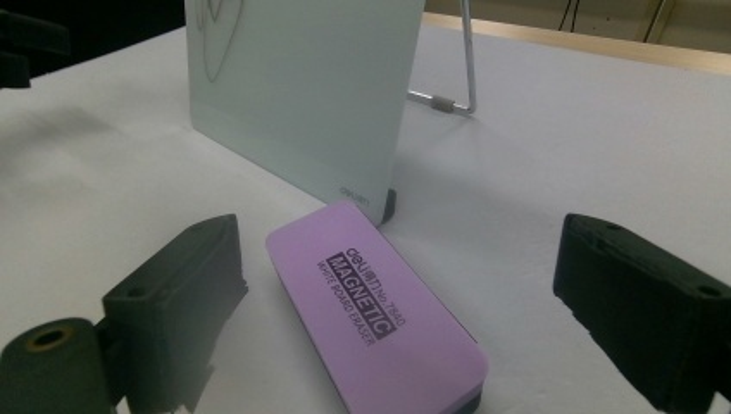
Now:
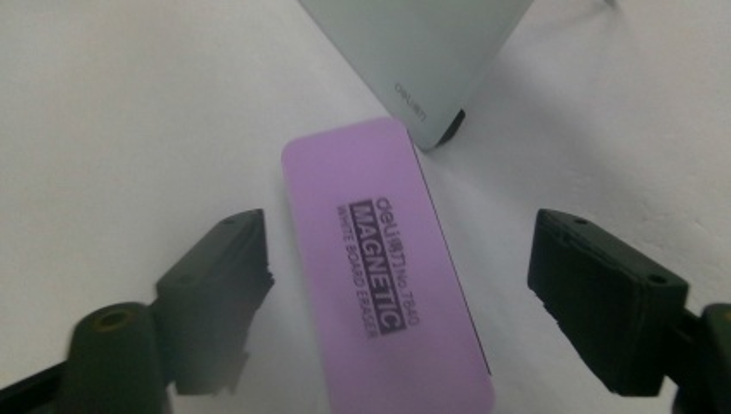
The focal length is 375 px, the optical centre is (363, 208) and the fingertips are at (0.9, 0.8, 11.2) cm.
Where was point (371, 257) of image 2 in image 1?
[353, 288]
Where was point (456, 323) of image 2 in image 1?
[434, 313]
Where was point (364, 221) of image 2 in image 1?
[341, 267]
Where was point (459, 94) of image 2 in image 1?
[384, 177]
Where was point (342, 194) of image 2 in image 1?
[319, 254]
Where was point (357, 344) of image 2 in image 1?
[360, 353]
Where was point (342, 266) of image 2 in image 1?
[332, 301]
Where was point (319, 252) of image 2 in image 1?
[311, 295]
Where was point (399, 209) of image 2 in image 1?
[365, 253]
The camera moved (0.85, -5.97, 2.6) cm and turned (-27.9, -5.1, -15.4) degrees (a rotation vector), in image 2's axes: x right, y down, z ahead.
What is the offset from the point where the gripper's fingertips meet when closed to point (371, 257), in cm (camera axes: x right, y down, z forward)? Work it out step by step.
Match in image 1: (353, 288)
Lens distortion: small
With the camera's turn undone = (353, 288) rotated by (27.9, 5.1, 15.4) degrees = (391, 103)
Disparity in y = 103 − 257 = -154 px
Pixels from centre = 103 − 208 = -105 px
Depth = (focal length × move down − pixels from centre × move ahead) ÷ disparity = (375 × (-5.97) − (-105) × 2.6) ÷ (-154) = (-2238.75 − (-273)) ÷ (-154) = -1965.75 ÷ (-154) = 12.8 cm
Right of the camera = (x − centre x) × depth ÷ focal length = (371 − 363) × 12.8 ÷ 375 = 0.3 cm
Down from the camera = (y − centre y) × depth ÷ focal length = (257 − 208) × 12.8 ÷ 375 = 1.7 cm
From the fingertips = (right, down, depth) − fingertips = (0.3, 1.7, 12.8) − (0.9, 0.8, 11.2) = (-0.6, 0.9, 1.6) cm
Is that point where the fingertips would close? maybe
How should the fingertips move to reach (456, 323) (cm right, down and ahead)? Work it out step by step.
Match in image 1: (434, 313)
Lens distortion: small
With the camera's turn undone = (434, 313) rotated by (27.9, 5.1, 15.4) degrees = (461, 149)
Disparity in y = 149 − 323 = -174 px
Pixels from centre = 149 − 208 = -59 px
Depth = (focal length × move down − pixels from centre × move ahead) ÷ disparity = (375 × (-5.97) − (-59) × 2.6) ÷ (-174) = (-2238.75 − (-153.4)) ÷ (-174) = -2085.35 ÷ (-174) = 12.0 cm
Right of the camera = (x − centre x) × depth ÷ focal length = (456 − 363) × 12.0 ÷ 375 = 3.0 cm
Down from the camera = (y − centre y) × depth ÷ focal length = (323 − 208) × 12.0 ÷ 375 = 3.7 cm
From the fingertips = (right, down, depth) − fingertips = (3.0, 3.7, 12.0) − (0.9, 0.8, 11.2) = (2.1, 2.9, 0.8) cm
Is that point where the fingertips would close? no
